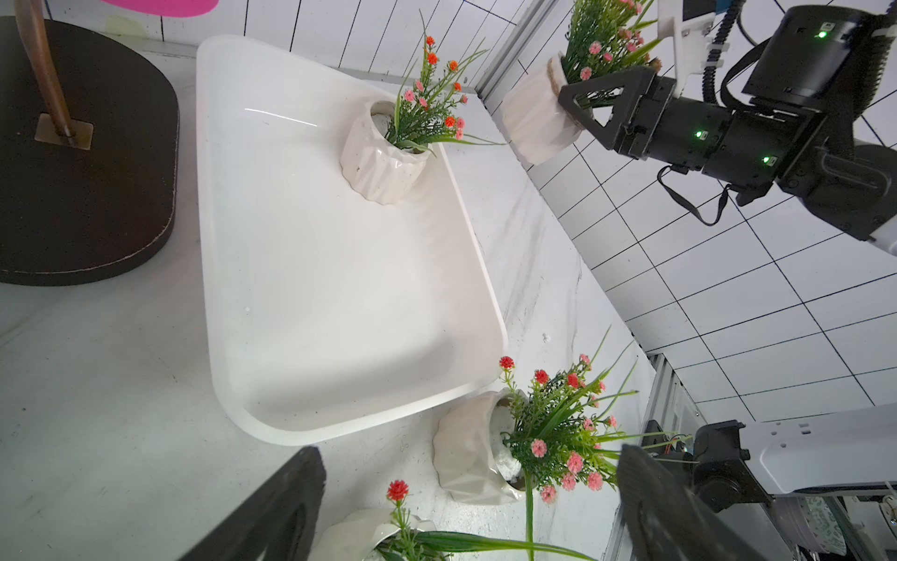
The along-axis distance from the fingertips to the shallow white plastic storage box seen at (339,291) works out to 0.219 meters.
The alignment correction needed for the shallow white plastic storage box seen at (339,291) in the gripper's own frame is 0.124 meters to the left and 0.065 meters down.
